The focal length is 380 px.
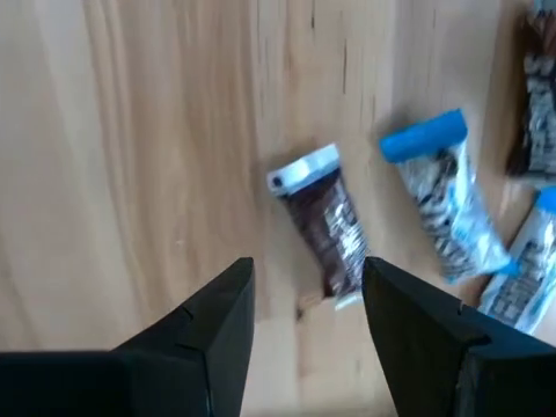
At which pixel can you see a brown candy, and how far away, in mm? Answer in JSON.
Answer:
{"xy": [324, 236], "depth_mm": 169}

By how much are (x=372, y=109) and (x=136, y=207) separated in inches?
4.40

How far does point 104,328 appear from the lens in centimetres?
18.6

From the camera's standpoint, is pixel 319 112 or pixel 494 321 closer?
pixel 494 321

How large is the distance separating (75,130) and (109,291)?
7.6 cm

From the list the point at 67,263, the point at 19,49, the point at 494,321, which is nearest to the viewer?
the point at 494,321

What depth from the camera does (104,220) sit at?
166mm

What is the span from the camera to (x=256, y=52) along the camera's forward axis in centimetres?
14.8

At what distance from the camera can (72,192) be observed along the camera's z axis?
0.524 feet

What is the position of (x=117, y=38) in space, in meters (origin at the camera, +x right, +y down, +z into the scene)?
(-0.061, -0.064, 0.141)

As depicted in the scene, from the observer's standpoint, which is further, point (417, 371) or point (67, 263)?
point (67, 263)

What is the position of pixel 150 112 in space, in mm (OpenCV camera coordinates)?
(-52, -39, 152)

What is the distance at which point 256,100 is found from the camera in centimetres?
15.5

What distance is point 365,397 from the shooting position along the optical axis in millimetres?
224

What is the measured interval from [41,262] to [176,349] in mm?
144

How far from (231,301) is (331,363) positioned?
0.156 metres

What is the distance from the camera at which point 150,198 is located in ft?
0.540

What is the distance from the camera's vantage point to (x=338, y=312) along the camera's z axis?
0.651ft
